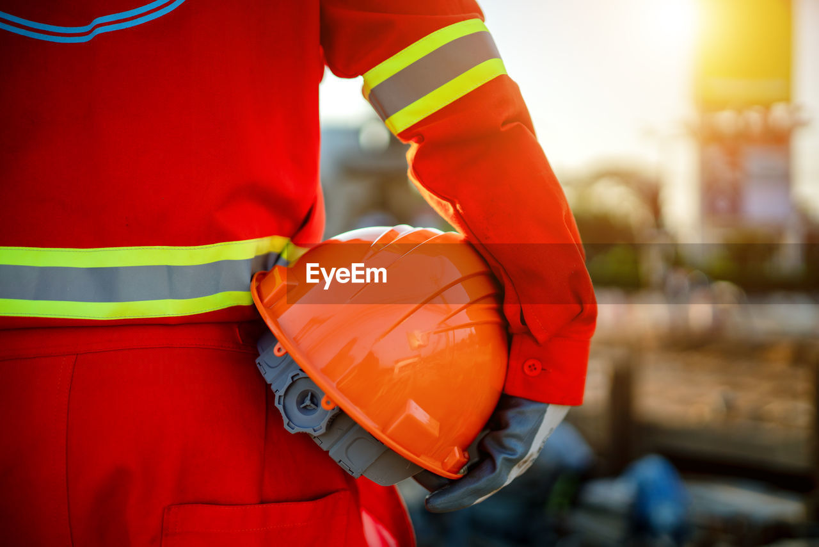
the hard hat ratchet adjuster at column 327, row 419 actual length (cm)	17.9
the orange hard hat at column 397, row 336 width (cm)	23.7
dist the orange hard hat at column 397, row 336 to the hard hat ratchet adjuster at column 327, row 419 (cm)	10.1
